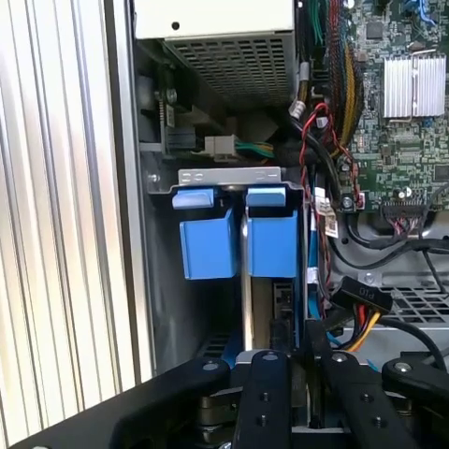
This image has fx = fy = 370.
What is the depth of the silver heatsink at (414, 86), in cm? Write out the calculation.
True size ≈ 4.5 cm
Opposite edges: (383, 86), (445, 86)
Size in the image = 445 - 383 = 62 px
Distance = focal length × true size / size in the image = 370 × 4.5 / 62 = 26.9 cm
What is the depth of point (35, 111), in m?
0.325
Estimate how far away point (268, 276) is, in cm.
16.2
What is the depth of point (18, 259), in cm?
34.6
